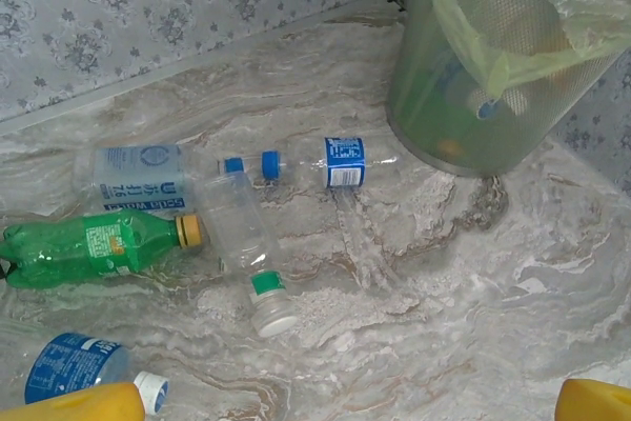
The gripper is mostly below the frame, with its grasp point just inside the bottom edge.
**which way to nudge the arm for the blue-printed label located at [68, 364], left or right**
left

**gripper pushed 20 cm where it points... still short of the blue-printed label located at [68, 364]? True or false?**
false

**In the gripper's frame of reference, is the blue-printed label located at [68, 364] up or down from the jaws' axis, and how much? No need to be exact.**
13 cm down

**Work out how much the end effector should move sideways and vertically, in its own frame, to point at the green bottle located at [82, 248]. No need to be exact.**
23 cm left, 8 cm down

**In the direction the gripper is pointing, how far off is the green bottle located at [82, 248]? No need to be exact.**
25 cm

